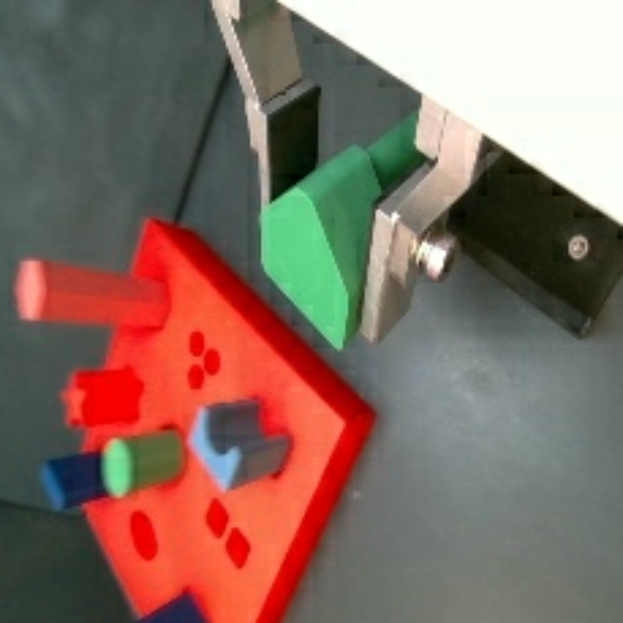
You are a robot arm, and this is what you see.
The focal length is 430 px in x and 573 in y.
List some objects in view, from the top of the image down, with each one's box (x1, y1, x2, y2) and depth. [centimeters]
1. light blue block: [188, 400, 291, 490]; 27.2 cm
2. green cylinder: [101, 430, 185, 498]; 30.5 cm
3. dark blue block: [41, 452, 106, 511]; 36.8 cm

